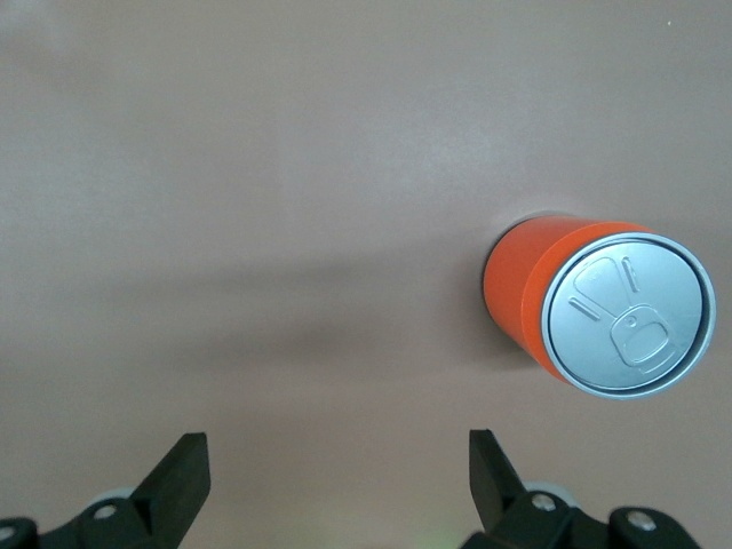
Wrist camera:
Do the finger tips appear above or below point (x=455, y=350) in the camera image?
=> Below
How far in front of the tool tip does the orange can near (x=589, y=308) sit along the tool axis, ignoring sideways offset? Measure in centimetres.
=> Approx. 25.8 centimetres
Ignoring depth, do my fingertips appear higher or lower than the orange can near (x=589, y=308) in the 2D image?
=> Lower
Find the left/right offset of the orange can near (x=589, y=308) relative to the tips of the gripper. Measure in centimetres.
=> 22.5 centimetres right
